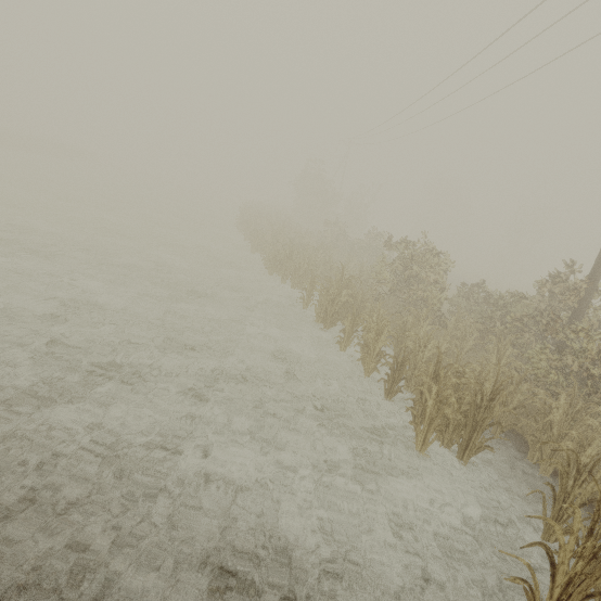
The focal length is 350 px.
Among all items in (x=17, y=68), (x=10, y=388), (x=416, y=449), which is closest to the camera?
(x=10, y=388)

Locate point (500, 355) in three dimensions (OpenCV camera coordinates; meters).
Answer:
(4.65, 1.26, 7.92)

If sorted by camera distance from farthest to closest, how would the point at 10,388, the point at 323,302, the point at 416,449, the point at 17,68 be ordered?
1. the point at 17,68
2. the point at 323,302
3. the point at 416,449
4. the point at 10,388

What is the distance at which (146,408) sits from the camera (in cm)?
572

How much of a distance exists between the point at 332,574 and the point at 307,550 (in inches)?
14.2

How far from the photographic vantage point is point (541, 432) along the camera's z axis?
661 centimetres

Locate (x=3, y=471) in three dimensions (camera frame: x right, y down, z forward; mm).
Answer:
(-3368, 1938, 4123)

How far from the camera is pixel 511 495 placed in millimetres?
5936

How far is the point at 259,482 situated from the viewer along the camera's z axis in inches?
193

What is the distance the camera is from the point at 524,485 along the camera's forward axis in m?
6.22

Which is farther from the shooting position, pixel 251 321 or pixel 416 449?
pixel 251 321

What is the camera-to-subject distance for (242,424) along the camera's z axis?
5.95 metres

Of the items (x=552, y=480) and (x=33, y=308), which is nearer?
(x=552, y=480)

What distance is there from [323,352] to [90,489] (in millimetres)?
6386

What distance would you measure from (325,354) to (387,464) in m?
3.98

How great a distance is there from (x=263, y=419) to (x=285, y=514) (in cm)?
189

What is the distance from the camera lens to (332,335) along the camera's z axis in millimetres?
11042

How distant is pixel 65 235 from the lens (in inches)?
543

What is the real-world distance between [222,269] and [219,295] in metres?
3.61

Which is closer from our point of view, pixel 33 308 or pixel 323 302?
pixel 33 308

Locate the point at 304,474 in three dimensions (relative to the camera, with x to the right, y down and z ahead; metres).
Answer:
(0.06, 2.60, 5.27)

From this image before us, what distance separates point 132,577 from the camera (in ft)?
11.3
